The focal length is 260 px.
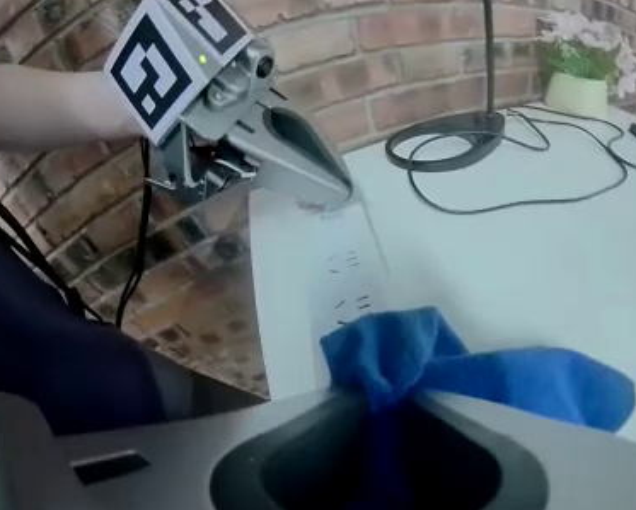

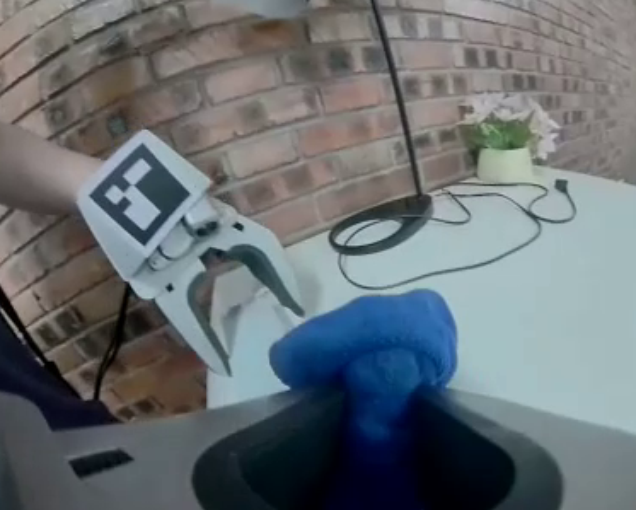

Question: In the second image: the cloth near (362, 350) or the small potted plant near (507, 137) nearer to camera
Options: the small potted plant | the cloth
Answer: the cloth

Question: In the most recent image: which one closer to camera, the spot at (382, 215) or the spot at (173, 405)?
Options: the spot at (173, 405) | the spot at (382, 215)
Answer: the spot at (382, 215)

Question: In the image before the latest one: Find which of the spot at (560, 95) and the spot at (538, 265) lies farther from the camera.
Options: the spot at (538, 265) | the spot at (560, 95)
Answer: the spot at (560, 95)

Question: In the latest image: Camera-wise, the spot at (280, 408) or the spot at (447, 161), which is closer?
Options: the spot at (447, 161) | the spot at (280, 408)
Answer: the spot at (280, 408)

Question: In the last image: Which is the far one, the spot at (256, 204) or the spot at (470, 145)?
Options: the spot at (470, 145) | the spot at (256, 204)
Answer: the spot at (470, 145)

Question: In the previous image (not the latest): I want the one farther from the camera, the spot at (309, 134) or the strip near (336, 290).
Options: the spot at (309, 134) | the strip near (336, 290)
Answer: the spot at (309, 134)

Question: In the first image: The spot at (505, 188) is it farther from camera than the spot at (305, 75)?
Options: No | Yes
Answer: No

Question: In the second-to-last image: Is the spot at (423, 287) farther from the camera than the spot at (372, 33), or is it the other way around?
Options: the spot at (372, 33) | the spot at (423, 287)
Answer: the spot at (372, 33)

